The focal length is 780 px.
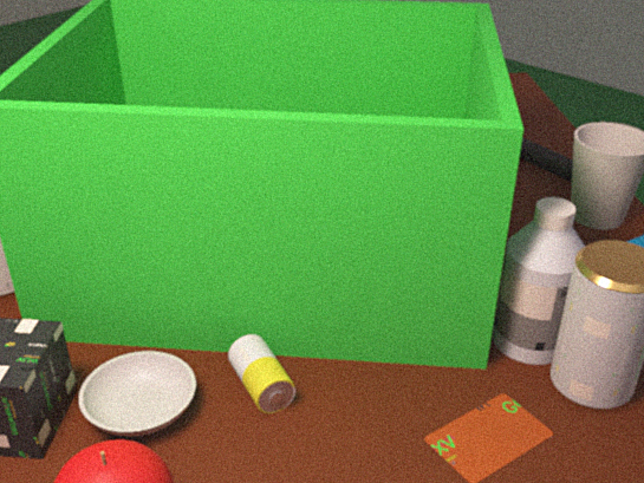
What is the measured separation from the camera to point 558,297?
61.8 cm

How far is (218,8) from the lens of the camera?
2.623 feet

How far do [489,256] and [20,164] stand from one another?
1.189 ft

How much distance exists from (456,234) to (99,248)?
0.927ft

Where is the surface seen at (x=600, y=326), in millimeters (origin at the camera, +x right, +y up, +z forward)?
(205, -62, 568)

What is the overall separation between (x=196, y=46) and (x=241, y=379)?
38.3 cm

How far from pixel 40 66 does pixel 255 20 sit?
23.8cm

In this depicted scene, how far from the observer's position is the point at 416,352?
0.650 meters

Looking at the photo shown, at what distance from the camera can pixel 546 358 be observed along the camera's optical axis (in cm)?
65.4

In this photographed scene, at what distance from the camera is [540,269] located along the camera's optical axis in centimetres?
60.8

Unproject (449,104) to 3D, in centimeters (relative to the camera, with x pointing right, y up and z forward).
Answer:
(13.7, 14.7, 83.1)

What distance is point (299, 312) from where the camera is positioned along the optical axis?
639 millimetres

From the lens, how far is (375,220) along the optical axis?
58.3cm

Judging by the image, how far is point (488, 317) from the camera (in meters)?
0.622

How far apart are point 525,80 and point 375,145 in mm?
728

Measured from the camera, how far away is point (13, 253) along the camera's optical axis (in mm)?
635

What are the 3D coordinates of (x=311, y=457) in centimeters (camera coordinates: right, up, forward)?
(-0.8, -16.0, 57.2)
